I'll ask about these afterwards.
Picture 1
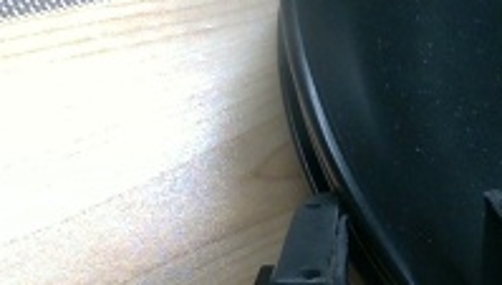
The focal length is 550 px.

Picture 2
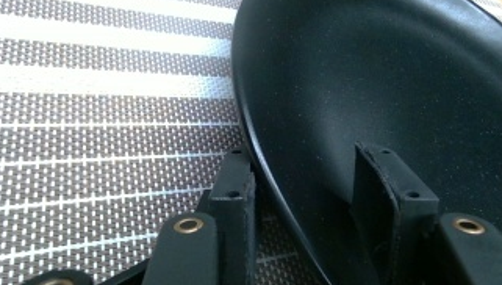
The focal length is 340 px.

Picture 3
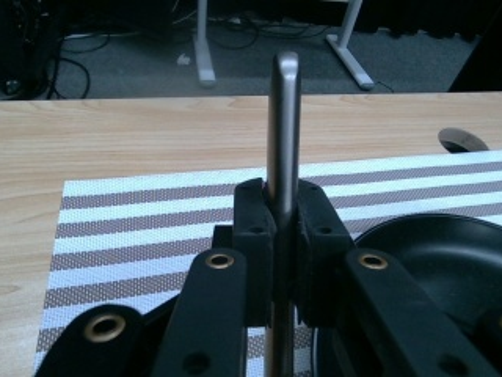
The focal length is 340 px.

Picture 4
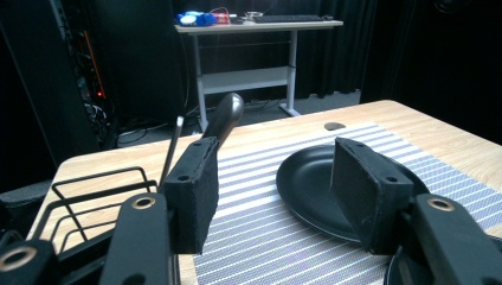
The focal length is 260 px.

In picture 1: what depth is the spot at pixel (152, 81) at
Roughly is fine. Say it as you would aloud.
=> One hundred fifty-five millimetres
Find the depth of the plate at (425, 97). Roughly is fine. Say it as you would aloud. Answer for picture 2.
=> One hundred sixty-nine millimetres
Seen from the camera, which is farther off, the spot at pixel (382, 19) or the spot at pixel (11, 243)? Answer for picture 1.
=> The spot at pixel (382, 19)
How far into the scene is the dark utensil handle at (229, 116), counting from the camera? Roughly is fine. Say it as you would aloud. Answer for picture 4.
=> One hundred two millimetres
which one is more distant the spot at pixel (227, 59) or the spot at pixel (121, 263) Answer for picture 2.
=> The spot at pixel (227, 59)
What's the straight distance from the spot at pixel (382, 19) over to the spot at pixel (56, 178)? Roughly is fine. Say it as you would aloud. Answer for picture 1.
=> Ninety millimetres
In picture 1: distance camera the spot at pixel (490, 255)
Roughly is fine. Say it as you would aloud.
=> Eighty-nine millimetres
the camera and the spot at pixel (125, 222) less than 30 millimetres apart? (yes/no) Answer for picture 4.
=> No
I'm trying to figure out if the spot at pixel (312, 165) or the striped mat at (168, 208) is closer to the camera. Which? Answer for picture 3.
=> The striped mat at (168, 208)
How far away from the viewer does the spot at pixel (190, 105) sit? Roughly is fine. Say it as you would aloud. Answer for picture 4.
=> One thousand nine hundred seventy-six millimetres
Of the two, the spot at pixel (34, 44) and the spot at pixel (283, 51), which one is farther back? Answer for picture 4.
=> The spot at pixel (283, 51)
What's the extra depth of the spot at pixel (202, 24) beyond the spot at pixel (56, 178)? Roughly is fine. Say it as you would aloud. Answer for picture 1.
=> Thirty-one millimetres
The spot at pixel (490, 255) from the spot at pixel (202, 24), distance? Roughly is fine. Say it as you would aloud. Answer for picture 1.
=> One hundred ten millimetres
